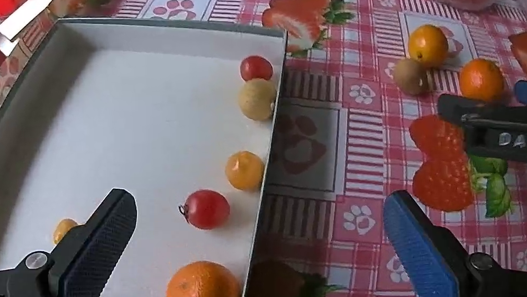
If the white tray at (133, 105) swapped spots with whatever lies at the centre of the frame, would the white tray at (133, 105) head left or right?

right

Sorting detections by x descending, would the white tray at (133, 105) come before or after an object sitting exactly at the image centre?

after

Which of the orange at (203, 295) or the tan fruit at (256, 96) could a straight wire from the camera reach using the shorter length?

the orange

